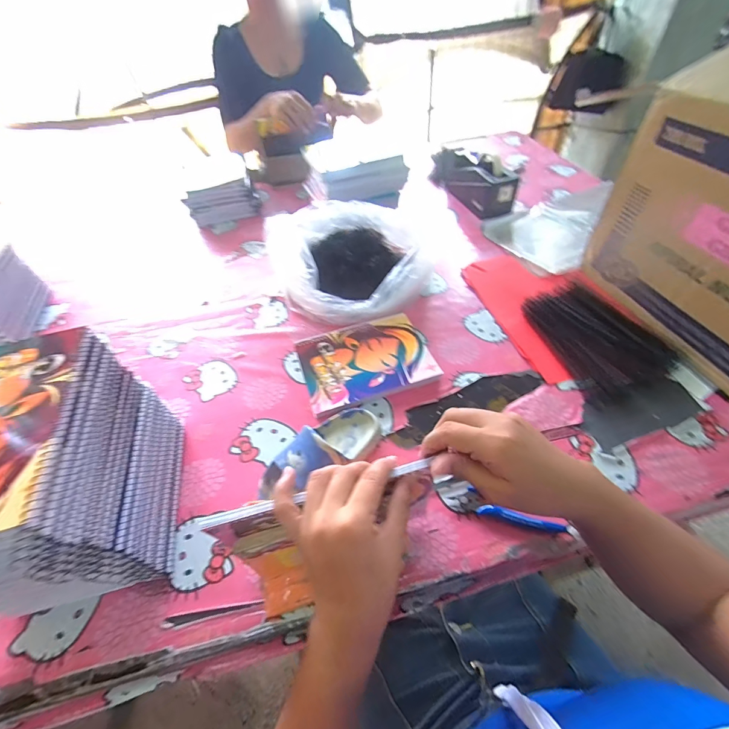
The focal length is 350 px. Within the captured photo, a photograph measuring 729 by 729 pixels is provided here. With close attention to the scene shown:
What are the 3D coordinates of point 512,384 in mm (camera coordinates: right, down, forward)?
(223, 29, 529)

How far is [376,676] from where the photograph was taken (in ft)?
1.43

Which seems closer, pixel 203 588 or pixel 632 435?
pixel 203 588

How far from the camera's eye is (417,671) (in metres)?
0.44

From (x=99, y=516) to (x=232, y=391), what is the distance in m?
0.27

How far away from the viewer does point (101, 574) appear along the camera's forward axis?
29.0 centimetres

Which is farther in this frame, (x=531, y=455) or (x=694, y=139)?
(x=694, y=139)

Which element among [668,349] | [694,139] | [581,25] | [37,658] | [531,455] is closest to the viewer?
[531,455]

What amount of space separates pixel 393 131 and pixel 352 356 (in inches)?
63.35

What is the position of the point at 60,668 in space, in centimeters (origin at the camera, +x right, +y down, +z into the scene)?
(-29.2, 29.2, 33.8)

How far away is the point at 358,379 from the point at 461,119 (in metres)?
1.76

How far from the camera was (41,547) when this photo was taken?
9.23 inches

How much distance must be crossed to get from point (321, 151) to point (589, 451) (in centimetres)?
172.8

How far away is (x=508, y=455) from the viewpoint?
25.8 cm

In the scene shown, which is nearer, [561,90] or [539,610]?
[539,610]

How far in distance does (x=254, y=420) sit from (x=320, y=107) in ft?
3.00

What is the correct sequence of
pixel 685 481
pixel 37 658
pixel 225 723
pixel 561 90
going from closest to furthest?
pixel 37 658 → pixel 685 481 → pixel 225 723 → pixel 561 90

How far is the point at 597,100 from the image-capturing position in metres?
1.72

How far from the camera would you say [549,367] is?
54.1 cm

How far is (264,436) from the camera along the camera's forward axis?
0.50 metres

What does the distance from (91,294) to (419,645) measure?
884 mm

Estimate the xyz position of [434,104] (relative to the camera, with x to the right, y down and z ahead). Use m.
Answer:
(0.328, -1.225, 1.655)

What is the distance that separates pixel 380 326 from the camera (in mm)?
607
